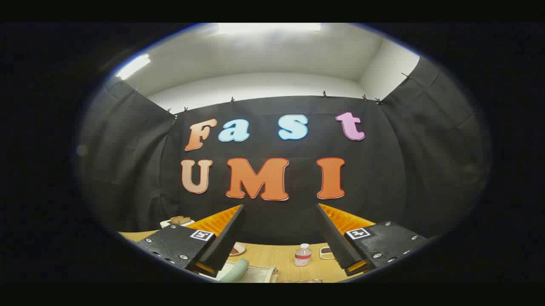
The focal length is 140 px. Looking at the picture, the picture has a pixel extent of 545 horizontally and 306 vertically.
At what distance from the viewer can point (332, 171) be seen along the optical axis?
0.762 metres

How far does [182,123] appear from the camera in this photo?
99.5 cm

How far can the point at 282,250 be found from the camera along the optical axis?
583 mm

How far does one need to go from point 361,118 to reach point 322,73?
1030mm

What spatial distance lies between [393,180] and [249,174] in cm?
95.7

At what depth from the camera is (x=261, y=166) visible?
2.659 ft

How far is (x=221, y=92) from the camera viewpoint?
1.202 m

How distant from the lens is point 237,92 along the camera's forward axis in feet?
3.939

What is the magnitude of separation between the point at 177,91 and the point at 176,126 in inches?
33.57

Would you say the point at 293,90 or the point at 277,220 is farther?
the point at 293,90

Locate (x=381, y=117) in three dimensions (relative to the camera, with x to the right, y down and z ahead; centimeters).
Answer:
(80.4, -36.4, 79.9)

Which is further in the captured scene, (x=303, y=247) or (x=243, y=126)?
(x=243, y=126)

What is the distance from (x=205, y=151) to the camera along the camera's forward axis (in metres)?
0.886

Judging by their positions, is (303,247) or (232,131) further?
(232,131)

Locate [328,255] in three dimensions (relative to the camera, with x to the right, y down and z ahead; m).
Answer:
(0.253, 0.542, 0.482)

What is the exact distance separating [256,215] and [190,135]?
0.836m

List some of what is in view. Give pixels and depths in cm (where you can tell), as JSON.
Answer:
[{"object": "small clear plastic bottle", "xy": [303, 255]}, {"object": "light wooden tabletop", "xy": [277, 256], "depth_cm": 52.1}]

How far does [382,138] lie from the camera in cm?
76.6
